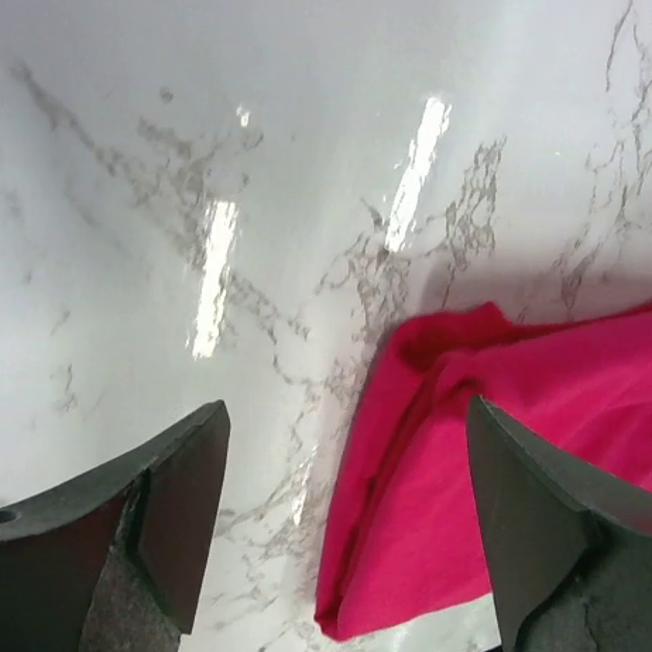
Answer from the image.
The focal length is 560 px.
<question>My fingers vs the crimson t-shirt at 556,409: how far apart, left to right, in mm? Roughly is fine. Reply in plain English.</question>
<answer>About 81 millimeters right, I think.</answer>
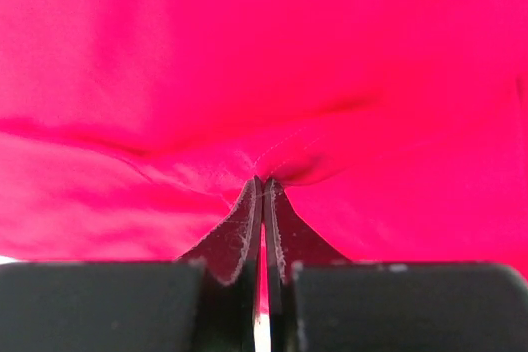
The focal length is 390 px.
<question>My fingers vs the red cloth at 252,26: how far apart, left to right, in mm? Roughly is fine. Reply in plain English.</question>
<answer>About 6 millimeters left, I think.</answer>
